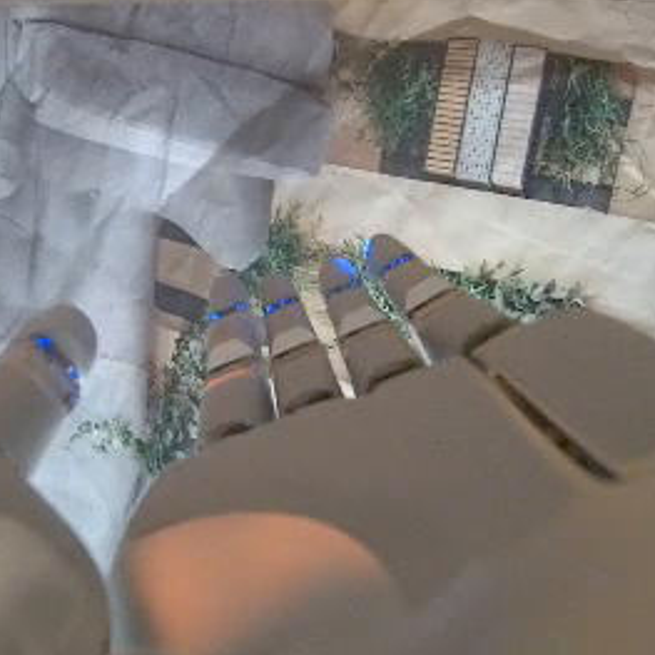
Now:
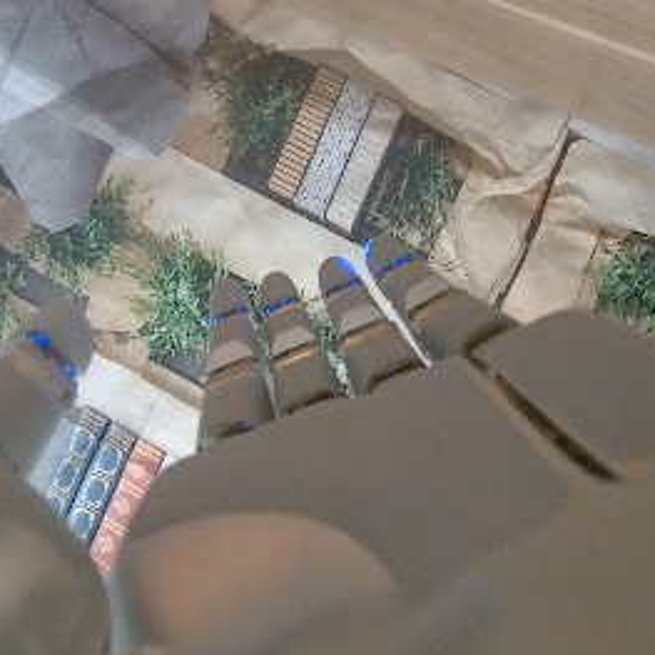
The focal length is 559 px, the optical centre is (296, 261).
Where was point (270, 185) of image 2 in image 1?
[427, 168]
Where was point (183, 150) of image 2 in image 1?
[338, 162]
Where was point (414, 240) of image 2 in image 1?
[593, 176]
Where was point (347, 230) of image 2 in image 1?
[517, 187]
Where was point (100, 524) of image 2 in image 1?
hidden
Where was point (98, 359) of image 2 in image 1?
hidden
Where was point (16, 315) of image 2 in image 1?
hidden
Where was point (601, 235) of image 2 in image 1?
out of view
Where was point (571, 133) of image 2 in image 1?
out of view
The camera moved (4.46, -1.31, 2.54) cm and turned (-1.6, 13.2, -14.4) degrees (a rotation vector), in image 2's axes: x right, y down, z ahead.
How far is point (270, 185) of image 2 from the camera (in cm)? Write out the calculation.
In image 1: (427, 168)
Lens distortion: small, but non-square pixels can throw off triangulation
Estimated depth ≈ 51.4 cm
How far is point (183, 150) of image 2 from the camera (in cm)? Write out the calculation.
In image 1: (338, 162)
Lens distortion: small, but non-square pixels can throw off triangulation
Estimated depth ≈ 51.6 cm
